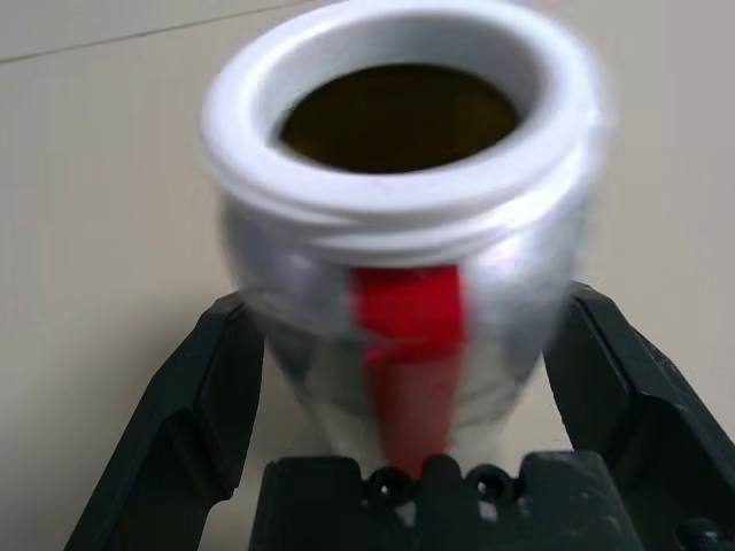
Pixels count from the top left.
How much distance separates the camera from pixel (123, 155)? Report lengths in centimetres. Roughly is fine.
23 cm
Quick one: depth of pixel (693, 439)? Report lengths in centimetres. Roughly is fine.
7 cm
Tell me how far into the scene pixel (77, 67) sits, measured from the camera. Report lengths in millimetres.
295 mm
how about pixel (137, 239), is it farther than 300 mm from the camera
no
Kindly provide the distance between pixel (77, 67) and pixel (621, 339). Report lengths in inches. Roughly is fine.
14 in
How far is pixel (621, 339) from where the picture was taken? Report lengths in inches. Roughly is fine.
3 in
